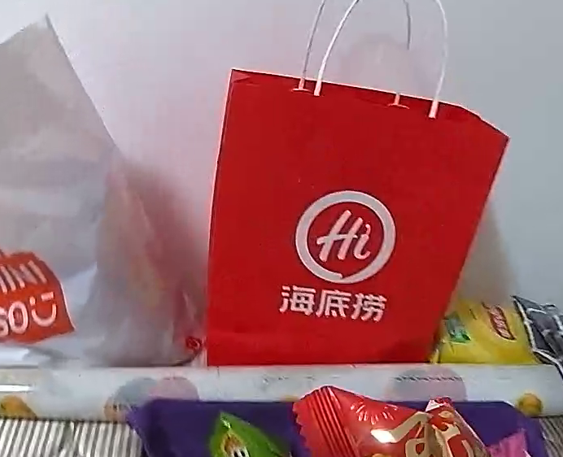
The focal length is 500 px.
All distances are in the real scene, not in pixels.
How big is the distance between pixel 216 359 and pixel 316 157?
20.6 centimetres

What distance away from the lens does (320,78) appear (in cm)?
39.4

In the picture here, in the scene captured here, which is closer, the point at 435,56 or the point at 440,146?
the point at 440,146

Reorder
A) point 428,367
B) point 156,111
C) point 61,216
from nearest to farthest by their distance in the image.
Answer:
point 61,216 → point 428,367 → point 156,111

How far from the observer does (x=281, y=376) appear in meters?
0.406

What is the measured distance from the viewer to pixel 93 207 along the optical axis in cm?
35.8

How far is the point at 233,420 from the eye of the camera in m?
0.319

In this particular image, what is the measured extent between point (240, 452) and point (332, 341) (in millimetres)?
165

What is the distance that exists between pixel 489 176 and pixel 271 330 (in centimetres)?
23.3

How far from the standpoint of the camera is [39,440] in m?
0.363

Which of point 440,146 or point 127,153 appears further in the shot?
point 127,153

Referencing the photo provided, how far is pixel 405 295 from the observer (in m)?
0.437

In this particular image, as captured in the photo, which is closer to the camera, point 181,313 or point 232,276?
point 232,276

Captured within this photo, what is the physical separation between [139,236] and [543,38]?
1.500 feet

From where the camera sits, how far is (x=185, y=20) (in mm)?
452

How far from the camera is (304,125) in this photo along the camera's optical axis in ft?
1.242

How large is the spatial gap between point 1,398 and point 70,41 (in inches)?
12.81

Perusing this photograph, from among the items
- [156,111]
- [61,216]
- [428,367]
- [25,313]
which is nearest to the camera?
[61,216]

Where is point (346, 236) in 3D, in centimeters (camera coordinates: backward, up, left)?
(-41.5, -0.7, -5.4)

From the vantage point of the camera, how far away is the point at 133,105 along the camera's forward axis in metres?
0.476

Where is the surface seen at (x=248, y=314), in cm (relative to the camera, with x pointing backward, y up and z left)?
(-44.2, -7.5, 3.0)

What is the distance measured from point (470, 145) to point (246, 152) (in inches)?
6.89

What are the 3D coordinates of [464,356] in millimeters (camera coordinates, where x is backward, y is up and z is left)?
(-475, -129, -186)
